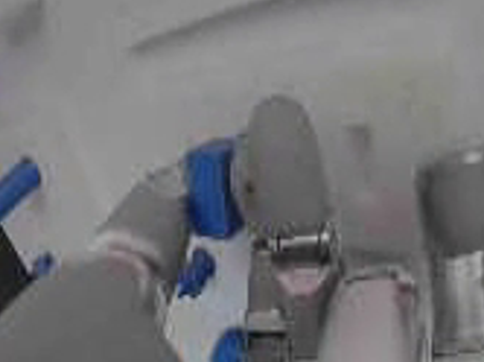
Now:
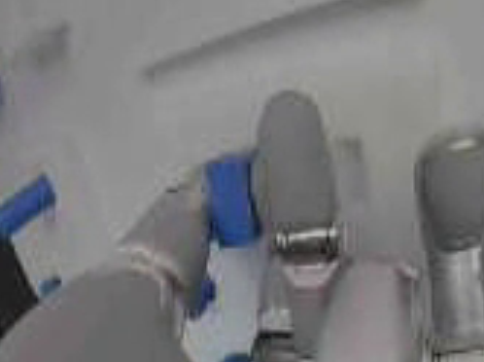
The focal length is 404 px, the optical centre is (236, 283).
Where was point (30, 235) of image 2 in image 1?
[17, 217]
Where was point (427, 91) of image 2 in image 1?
[443, 81]
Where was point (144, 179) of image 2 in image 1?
[134, 157]
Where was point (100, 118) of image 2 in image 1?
[84, 94]
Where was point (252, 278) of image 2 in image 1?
[252, 256]
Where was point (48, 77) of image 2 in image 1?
[26, 53]
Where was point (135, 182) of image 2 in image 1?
[125, 160]
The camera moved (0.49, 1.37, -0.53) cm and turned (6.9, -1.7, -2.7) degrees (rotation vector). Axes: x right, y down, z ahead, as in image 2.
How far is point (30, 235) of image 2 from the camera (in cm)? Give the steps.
In image 1: (17, 217)
Lens distortion: too large to triangulate
Depth: about 28.6 cm
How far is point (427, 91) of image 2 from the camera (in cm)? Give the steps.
In image 1: (443, 81)
Lens distortion: too large to triangulate
Depth: about 9.5 cm
